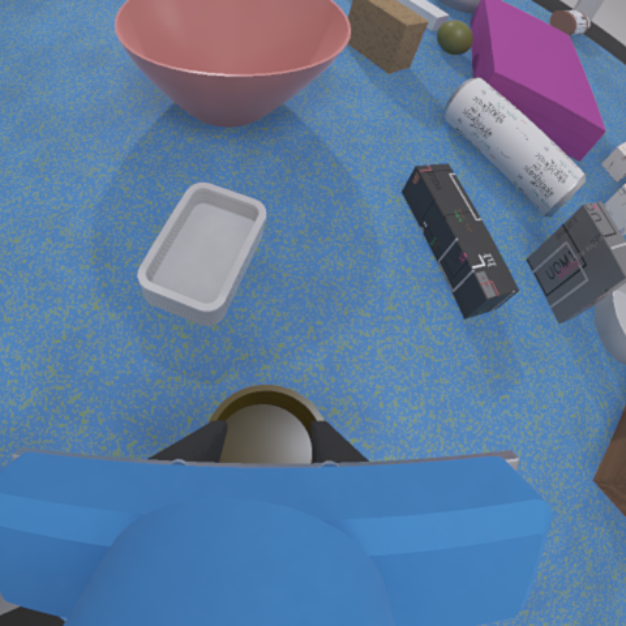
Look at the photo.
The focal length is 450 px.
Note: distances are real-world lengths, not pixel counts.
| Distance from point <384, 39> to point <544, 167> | 196 millimeters |
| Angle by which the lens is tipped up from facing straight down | 27 degrees |
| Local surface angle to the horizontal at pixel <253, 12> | 61 degrees |
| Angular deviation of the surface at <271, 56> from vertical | 34 degrees |
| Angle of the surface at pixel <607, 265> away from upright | 0 degrees |
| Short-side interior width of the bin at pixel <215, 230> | 45 millimeters |
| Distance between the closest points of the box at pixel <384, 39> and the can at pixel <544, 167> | 75 millimeters |
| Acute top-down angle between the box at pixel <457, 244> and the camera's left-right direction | 71 degrees |
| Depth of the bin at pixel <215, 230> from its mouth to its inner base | 16 millimeters |
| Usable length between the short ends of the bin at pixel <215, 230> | 75 millimeters |
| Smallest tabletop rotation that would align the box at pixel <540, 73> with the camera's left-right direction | 75 degrees |
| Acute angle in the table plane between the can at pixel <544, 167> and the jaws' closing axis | 51 degrees |
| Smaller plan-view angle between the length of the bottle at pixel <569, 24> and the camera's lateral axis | 37 degrees |
